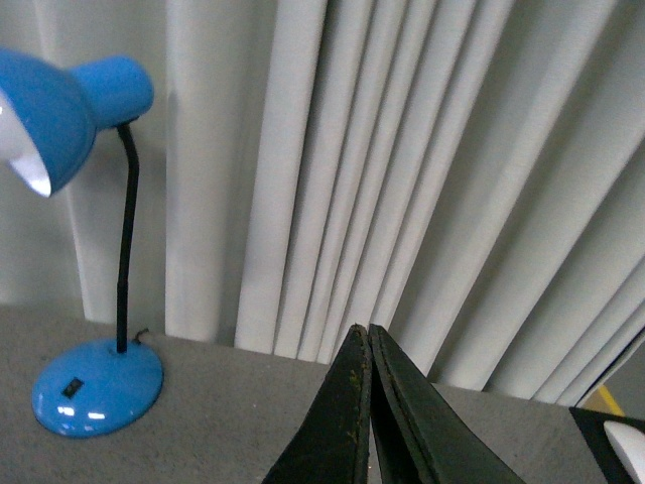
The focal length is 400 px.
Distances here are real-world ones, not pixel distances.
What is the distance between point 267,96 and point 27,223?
1.299 ft

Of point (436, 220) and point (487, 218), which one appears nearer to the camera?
point (487, 218)

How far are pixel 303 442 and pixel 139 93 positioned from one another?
36.2cm

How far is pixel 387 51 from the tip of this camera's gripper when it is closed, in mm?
317

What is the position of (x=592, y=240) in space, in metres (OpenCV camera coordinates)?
(0.323, -0.008, 0.477)

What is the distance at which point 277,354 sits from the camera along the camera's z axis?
589 mm

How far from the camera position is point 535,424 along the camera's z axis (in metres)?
0.58

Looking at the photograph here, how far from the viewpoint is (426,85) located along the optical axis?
1.200ft

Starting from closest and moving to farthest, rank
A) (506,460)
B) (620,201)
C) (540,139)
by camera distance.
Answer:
(540,139) → (620,201) → (506,460)

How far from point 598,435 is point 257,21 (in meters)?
0.70

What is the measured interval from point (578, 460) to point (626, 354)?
15.9 centimetres

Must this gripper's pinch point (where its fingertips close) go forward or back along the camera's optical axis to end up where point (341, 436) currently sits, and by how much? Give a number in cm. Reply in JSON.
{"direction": "back", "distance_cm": 3.7}

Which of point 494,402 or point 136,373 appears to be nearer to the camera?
point 136,373

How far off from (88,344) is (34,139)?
1.091ft

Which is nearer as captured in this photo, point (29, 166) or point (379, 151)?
point (29, 166)

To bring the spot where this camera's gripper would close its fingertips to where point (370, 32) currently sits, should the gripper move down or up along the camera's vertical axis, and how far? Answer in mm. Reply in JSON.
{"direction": "up", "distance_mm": 207}

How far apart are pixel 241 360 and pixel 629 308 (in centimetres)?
51.0

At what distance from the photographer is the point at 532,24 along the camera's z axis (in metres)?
0.37

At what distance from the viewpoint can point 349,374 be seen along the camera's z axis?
0.08 meters

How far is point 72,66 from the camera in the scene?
384 millimetres

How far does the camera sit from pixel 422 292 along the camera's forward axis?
546 millimetres

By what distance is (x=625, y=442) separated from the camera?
1.814 feet

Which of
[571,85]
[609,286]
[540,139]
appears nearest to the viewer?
[571,85]

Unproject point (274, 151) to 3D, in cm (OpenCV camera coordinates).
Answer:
(-5.0, -9.8, 41.2)

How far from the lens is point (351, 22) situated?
33.6 centimetres

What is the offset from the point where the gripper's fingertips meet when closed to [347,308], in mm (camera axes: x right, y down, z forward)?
(24, 59, 435)

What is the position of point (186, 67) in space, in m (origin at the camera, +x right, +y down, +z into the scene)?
(-0.126, -0.167, 0.369)
